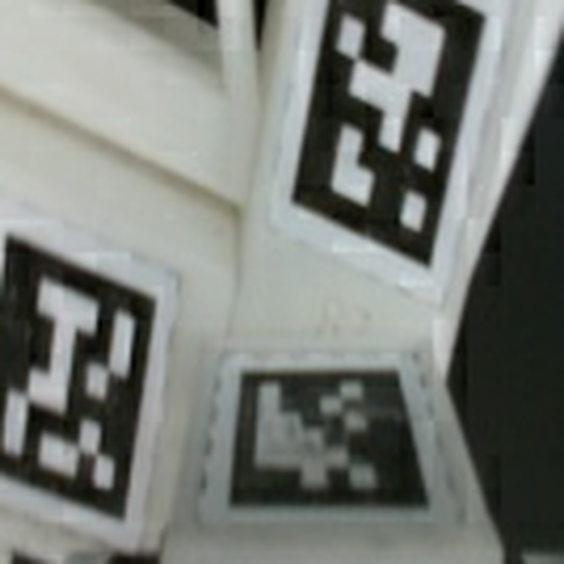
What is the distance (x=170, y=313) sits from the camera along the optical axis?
93 mm

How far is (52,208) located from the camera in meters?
0.09

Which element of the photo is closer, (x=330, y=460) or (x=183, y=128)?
(x=330, y=460)

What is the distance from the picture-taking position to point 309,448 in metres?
0.07

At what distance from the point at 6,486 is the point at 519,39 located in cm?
8.0

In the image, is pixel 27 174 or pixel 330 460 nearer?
pixel 330 460

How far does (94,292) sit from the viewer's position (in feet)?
0.30

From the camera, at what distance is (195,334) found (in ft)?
0.31

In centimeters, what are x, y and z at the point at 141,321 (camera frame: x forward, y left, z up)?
(9.3, 2.0, -0.3)

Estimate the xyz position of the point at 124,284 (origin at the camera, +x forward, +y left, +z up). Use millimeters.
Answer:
(92, 22, 0)

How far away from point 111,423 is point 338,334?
0.03 metres

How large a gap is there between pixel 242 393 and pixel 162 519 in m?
0.03

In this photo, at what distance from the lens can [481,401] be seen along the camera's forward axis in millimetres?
193

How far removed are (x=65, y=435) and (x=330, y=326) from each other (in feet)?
0.13

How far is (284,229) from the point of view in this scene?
0.09 m

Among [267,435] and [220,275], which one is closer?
[267,435]

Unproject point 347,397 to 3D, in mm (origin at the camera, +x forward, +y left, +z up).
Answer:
(75, -7, -7)

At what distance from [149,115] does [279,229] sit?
0.070 ft

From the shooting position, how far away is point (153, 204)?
0.09 m

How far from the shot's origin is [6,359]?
0.09m
